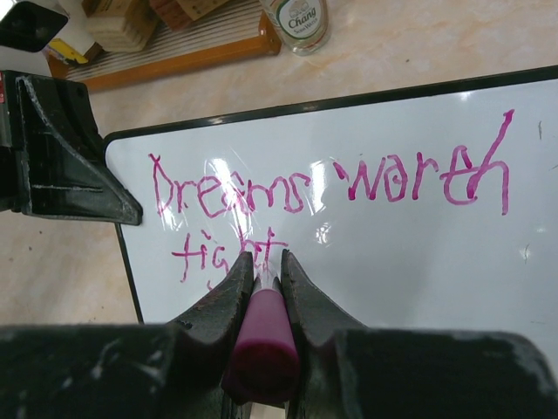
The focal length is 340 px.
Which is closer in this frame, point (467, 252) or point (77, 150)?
point (467, 252)

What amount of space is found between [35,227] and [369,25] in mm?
555

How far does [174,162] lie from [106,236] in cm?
27.6

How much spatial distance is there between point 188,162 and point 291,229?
8.2cm

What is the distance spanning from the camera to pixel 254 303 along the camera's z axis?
0.317ft

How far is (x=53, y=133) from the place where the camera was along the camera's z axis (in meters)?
0.237

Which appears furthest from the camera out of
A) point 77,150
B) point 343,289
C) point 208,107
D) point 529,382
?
point 208,107

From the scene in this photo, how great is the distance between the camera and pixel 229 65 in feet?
1.521

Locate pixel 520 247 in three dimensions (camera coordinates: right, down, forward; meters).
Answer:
(0.117, 0.017, 0.163)

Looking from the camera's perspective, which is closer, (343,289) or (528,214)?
(528,214)

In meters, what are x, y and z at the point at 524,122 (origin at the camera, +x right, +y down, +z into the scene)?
(0.109, -0.040, 0.150)

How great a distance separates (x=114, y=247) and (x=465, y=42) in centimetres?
45.4

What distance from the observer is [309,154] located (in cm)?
19.3

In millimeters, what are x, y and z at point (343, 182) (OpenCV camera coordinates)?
(35, -17, 189)

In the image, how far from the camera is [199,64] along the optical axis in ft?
1.538

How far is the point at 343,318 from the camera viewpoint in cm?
8.0

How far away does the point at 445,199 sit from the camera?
17.1cm

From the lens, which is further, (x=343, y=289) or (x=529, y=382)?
(x=343, y=289)

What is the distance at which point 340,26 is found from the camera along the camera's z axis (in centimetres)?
40.3

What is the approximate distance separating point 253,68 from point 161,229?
28.2cm

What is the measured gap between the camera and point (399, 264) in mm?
188

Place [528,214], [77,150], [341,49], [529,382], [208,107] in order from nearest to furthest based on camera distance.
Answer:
[529,382] → [528,214] → [77,150] → [341,49] → [208,107]

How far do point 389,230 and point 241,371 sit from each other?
0.439ft
